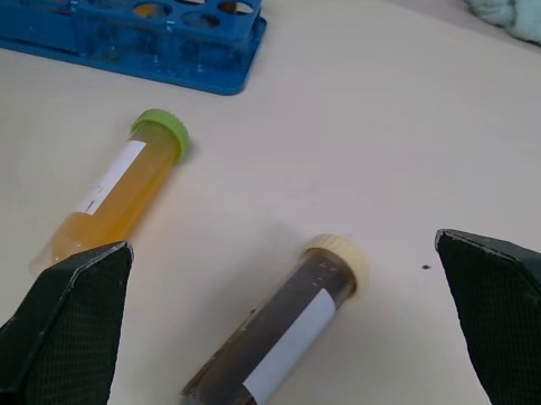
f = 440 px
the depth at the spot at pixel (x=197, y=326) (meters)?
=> 0.200
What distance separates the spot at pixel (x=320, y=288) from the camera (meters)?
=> 0.191
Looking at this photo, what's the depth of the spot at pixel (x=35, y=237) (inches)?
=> 8.7
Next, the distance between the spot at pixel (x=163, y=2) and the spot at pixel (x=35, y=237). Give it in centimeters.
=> 20.4
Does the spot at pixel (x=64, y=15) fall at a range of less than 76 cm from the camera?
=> Yes.
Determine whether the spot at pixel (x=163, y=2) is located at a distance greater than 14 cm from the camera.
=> Yes.
